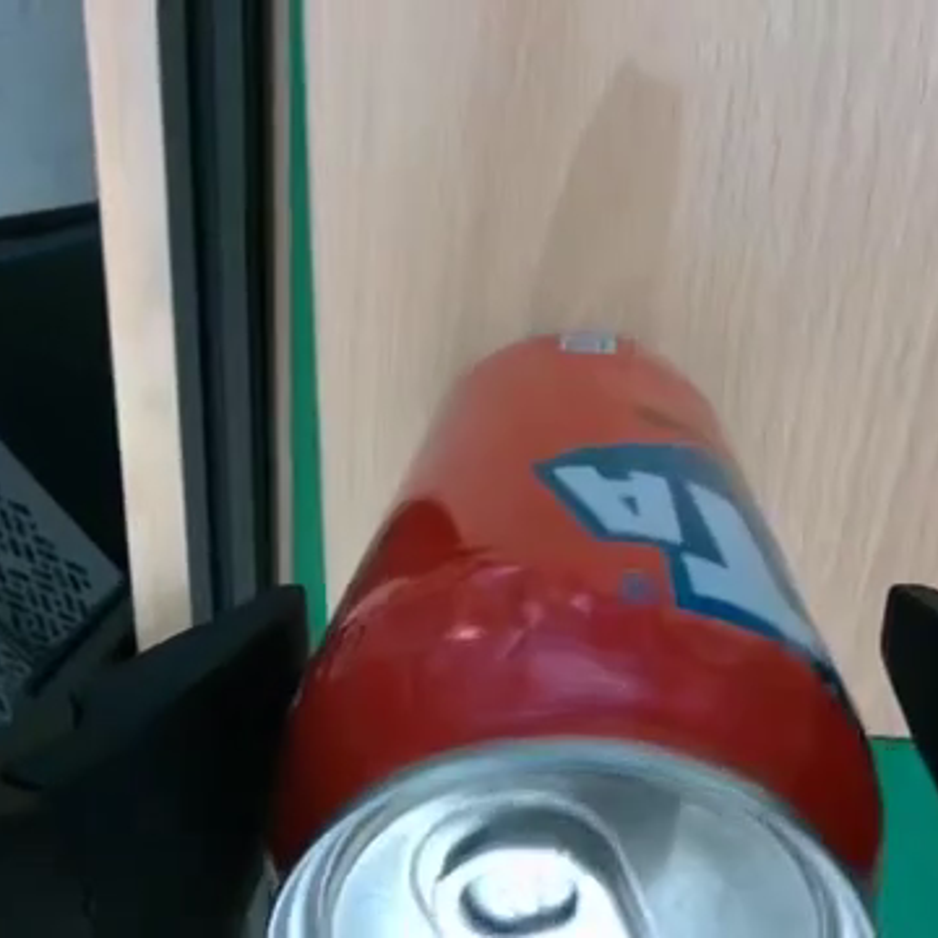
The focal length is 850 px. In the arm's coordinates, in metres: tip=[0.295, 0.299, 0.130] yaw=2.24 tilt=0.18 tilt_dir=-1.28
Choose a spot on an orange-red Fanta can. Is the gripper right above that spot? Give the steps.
Orange-red Fanta can: at (566, 650)
Going straight down, the gripper lands at: (600, 627)
Error right in the picture ≈ 0.000 m
Error up in the picture ≈ 0.016 m (as if seen from straight overhead; perspective puts the point's pixel below the landing spot)
Picture right, in the arm's axes = (cos(yaw), sin(yaw)) = (cos(2.24), sin(2.24)) = (-0.620, 0.784)
Picture up, in the arm's axes = (-sin(yaw), cos(yaw)) = (-0.784, -0.620)
Move = error right × picture right + error up × picture up = 0.000 × (-0.620, 0.784) + 0.016 × (-0.784, -0.620) = (-0.013, -0.010) m
Target = tip + move = (0.295, 0.299) + (-0.013, -0.010) = (0.282, 0.289) m
Length of the move = √((-0.013)² + (-0.010)²) = 0.016 m
Lined up (within 0.02 m)? 0.016 < 0.02, so yes
